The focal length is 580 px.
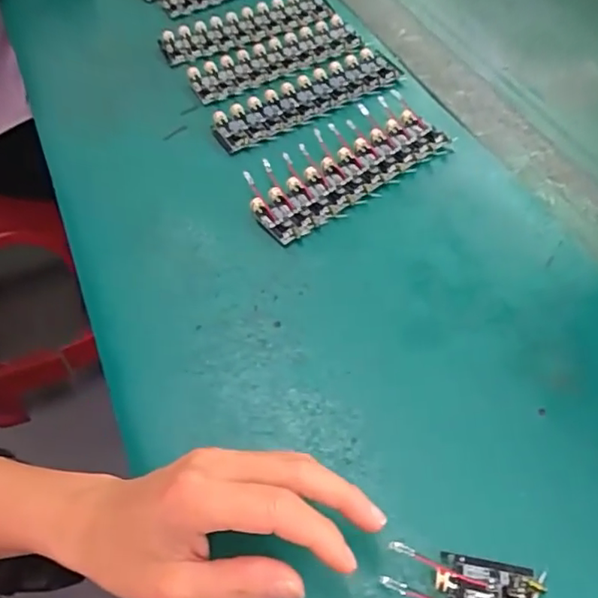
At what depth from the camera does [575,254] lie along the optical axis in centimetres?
36.8

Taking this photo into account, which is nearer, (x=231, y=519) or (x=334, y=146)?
(x=231, y=519)

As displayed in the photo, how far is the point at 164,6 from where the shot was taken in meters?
0.60

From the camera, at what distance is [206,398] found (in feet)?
1.08

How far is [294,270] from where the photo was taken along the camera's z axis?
37.6 centimetres

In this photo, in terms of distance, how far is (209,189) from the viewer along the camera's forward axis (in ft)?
1.41

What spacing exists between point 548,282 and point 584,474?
0.12m

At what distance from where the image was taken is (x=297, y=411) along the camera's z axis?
1.059ft

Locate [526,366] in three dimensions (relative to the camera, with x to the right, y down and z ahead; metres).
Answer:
(0.126, 0.038, 0.317)

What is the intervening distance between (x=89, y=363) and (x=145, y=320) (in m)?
0.77

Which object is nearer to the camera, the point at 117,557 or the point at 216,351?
the point at 117,557

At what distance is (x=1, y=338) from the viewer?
4.367 ft

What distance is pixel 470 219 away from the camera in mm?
387

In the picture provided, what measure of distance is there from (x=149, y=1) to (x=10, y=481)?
51.4 centimetres

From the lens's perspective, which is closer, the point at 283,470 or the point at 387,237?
the point at 283,470

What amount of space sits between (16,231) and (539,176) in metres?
0.75

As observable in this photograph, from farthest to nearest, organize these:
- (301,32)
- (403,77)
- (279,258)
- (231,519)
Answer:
(301,32)
(403,77)
(279,258)
(231,519)

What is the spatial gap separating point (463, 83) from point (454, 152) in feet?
0.29

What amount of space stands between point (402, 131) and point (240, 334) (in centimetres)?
20.9

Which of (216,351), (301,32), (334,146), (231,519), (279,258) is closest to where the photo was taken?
(231,519)

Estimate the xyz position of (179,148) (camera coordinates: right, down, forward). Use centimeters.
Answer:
(-9.3, -11.8, 46.6)

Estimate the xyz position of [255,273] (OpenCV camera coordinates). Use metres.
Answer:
(-0.028, -0.016, 0.378)

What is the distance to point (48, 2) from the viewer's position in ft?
2.13
